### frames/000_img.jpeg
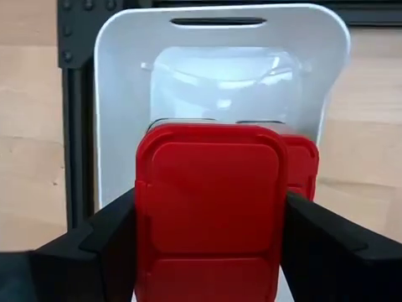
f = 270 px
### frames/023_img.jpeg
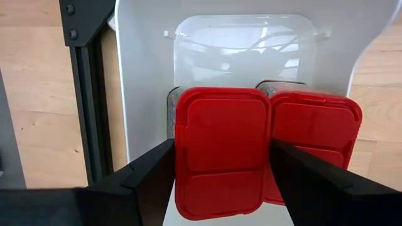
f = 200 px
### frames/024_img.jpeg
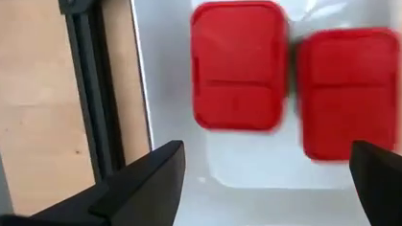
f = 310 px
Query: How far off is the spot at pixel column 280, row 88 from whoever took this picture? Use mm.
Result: 149
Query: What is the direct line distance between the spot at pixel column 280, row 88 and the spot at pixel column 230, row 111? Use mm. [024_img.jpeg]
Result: 28
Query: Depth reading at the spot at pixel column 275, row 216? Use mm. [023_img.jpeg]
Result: 215
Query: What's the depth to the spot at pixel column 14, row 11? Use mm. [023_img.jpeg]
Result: 217
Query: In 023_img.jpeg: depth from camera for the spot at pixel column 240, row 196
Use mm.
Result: 104
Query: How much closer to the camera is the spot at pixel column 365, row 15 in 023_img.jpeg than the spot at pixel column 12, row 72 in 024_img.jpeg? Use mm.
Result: 144
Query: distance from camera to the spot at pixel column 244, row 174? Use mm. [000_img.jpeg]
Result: 85
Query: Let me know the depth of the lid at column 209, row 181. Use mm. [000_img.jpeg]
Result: 84
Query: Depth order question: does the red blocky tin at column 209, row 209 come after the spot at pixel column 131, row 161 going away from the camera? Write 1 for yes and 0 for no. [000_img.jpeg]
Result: 0
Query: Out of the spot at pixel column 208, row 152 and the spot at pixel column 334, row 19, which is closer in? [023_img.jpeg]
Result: spot at pixel column 208, row 152
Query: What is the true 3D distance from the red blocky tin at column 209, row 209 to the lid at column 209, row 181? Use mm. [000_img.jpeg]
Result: 9
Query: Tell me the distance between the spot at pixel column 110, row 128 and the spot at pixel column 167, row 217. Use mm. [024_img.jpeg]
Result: 192
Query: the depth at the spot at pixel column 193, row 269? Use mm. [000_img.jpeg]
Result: 86
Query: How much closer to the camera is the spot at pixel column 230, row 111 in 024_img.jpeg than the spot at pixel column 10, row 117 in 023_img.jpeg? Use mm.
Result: 91
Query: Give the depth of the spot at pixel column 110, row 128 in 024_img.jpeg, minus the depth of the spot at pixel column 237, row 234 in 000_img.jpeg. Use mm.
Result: 185
